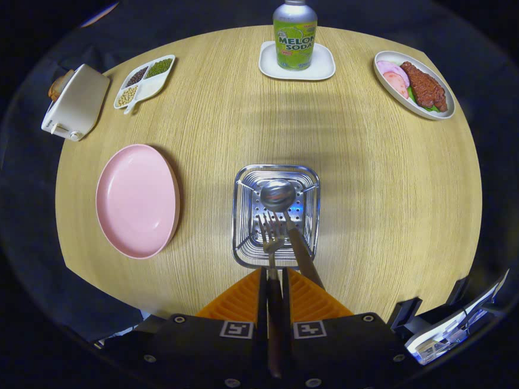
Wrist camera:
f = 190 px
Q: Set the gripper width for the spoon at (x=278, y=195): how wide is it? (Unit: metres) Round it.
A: Probably around 0.05 m.
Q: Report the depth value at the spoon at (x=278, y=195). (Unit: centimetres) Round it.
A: It's about 26 cm away.
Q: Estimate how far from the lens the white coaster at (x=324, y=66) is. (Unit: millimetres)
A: It's 271 mm away.
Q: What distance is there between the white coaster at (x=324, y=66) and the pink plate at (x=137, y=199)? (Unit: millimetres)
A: Around 426 mm, point to point.
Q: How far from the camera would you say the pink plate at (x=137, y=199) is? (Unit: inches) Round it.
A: Roughly 11 in from the viewpoint.
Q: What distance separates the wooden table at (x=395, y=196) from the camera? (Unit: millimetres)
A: It's about 254 mm away.
